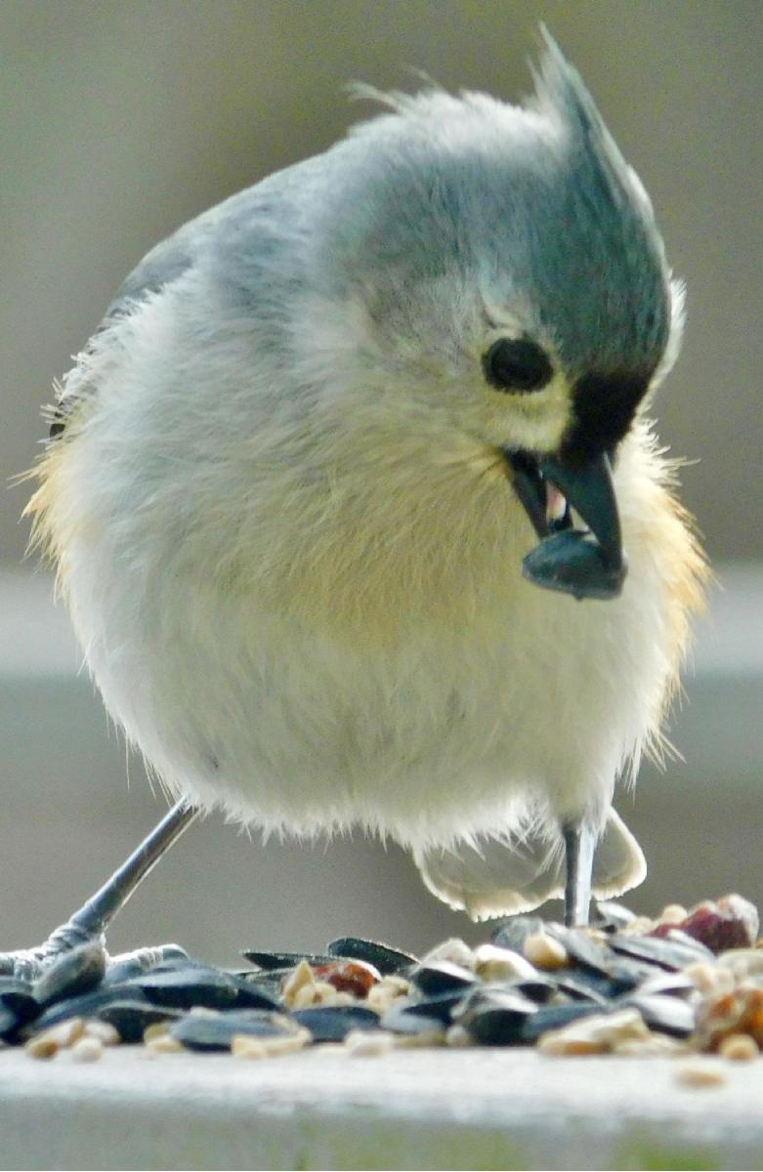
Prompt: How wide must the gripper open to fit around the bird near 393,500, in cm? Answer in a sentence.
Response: The bird near 393,500 has a width of 7.0 centimetres.

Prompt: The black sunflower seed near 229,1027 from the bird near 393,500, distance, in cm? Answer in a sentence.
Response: Taking depth into account, the black sunflower seed near 229,1027 and the bird near 393,500 are 6.7 centimetres apart.

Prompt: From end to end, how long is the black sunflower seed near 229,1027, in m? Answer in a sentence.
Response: The estimated length of the black sunflower seed near 229,1027 is 0.011 metres.

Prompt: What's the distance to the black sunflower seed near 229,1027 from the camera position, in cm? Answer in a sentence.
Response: The black sunflower seed near 229,1027 appears at a camera distance of 24.3 centimetres.

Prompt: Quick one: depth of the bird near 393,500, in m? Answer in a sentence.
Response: Measured from the camera, the bird near 393,500 is 0.287 metres away.

